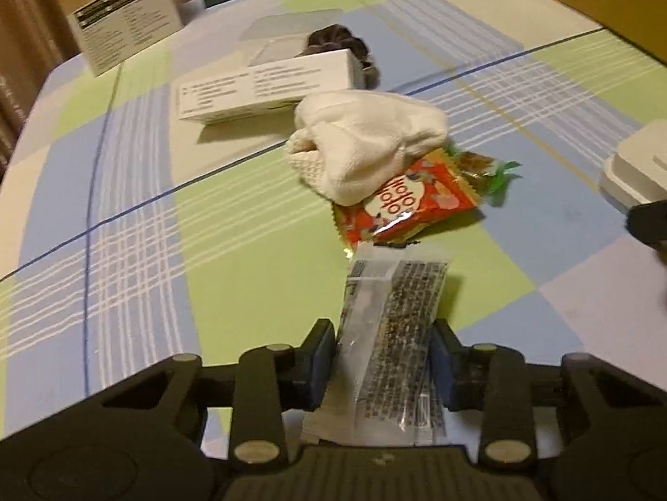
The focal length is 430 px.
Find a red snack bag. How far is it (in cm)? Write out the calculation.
Location: (412, 207)
Edge pixels: (339, 234), (463, 176)
Span in pixels = √((463 − 339)² + (234 − 176)²) = 137 px
Real span ≈ 6.7 cm
Distance = focal length × real span / span in pixels = 430 × 6.7 / 137 = 21.0 cm
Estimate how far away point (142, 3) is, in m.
0.405
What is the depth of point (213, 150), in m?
0.279
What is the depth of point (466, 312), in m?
0.179
